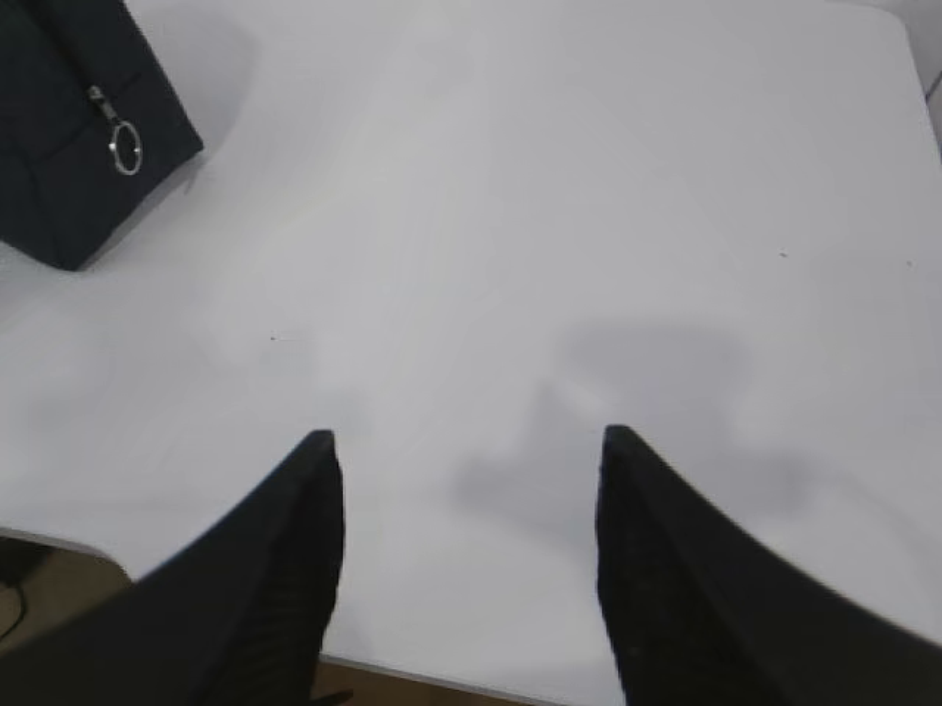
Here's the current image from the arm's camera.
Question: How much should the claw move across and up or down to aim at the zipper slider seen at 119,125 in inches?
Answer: left 7.3 in / up 0.3 in

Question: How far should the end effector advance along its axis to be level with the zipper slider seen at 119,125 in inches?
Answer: 12.6 in

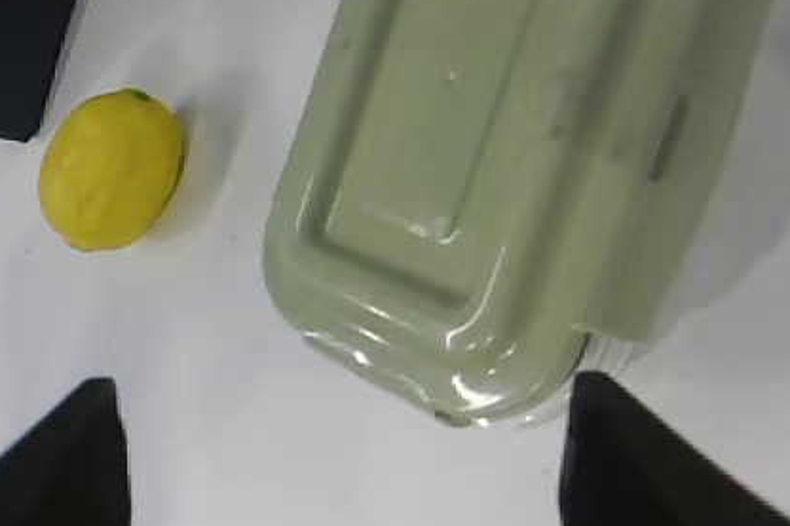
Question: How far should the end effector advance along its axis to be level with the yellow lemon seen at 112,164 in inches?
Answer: 9.5 in

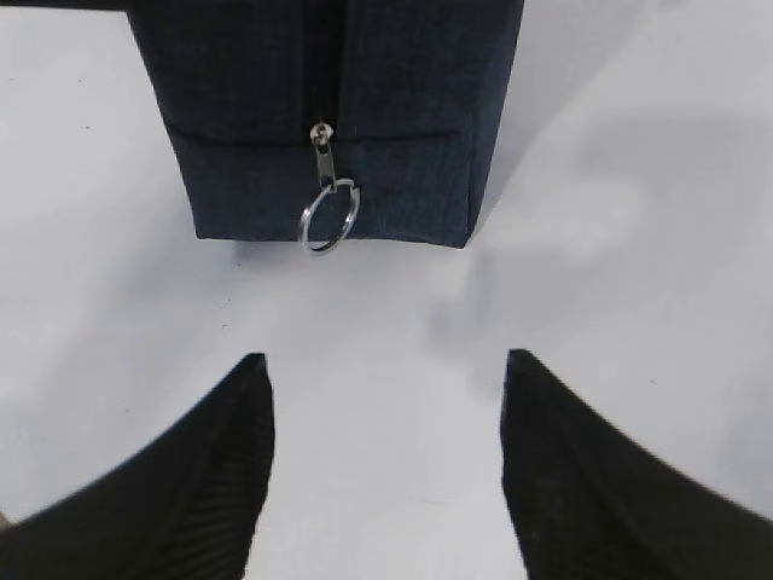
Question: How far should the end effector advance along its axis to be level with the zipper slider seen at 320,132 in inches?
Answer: 3.7 in

